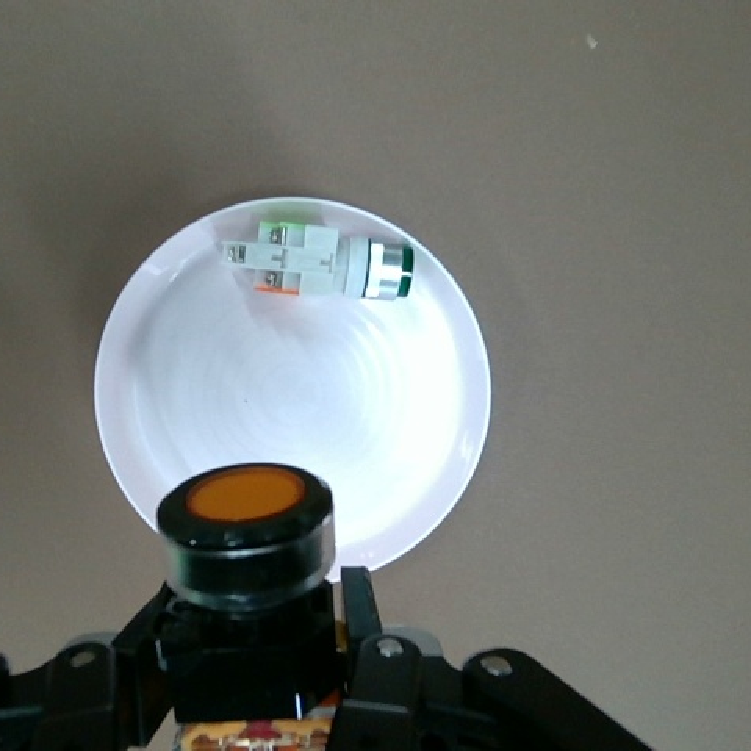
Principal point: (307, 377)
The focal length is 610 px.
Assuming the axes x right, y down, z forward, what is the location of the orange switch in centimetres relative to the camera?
(-1.1, 2.8, 11.3)
